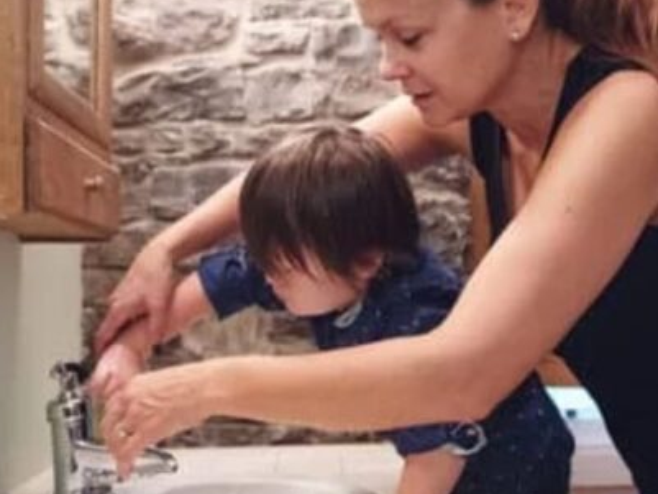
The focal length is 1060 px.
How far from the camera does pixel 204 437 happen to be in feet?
5.99

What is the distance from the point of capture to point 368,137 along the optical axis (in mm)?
1235

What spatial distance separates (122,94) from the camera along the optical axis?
1861 mm

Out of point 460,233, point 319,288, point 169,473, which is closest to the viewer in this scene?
point 319,288

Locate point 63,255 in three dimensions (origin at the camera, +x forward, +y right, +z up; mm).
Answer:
(1649, -409, -12)

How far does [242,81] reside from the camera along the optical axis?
1.88m

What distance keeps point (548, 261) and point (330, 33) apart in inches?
47.2

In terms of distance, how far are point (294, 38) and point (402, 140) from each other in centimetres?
69

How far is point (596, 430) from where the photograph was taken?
2.08m

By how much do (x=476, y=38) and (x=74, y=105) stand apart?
0.49 metres

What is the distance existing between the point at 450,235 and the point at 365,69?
335 mm

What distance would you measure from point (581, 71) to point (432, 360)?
29 centimetres

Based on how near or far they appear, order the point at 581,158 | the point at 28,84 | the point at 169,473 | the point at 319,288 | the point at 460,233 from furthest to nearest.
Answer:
the point at 460,233, the point at 169,473, the point at 319,288, the point at 28,84, the point at 581,158

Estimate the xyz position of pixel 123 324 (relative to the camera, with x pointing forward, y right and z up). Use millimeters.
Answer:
(1253, -240, -90)

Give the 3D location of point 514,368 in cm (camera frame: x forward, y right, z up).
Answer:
(79, 14, -9)

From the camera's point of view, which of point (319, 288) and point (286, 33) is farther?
point (286, 33)

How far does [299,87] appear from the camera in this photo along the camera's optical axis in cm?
189

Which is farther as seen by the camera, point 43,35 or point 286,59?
point 286,59

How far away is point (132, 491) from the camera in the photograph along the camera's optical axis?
4.17 ft

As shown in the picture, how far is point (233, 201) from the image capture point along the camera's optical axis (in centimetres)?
128

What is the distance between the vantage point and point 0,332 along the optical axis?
129 cm

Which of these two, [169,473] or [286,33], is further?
[286,33]

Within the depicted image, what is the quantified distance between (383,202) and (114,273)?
31.1 inches
